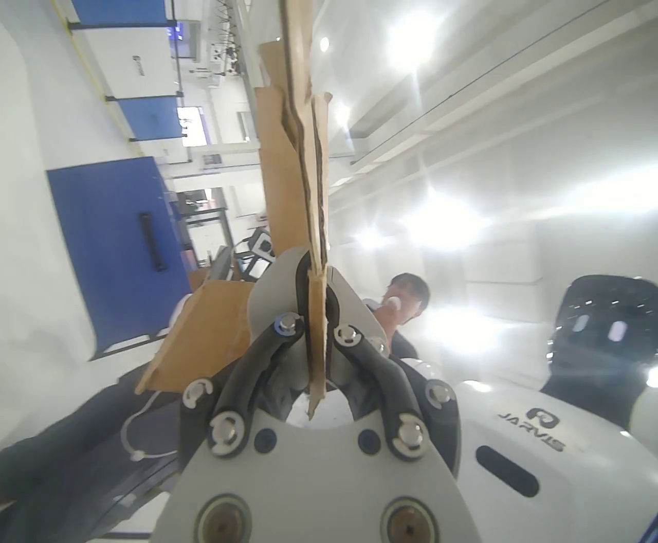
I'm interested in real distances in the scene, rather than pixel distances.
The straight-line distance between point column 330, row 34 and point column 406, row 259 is 4.46 meters.
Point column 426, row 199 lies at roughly 4.71 meters from the camera.
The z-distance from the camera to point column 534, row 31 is 2.65 meters.
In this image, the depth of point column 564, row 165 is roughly 2.88 meters.
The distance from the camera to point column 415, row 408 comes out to 0.07 meters.
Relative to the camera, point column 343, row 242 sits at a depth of 6.97 meters.
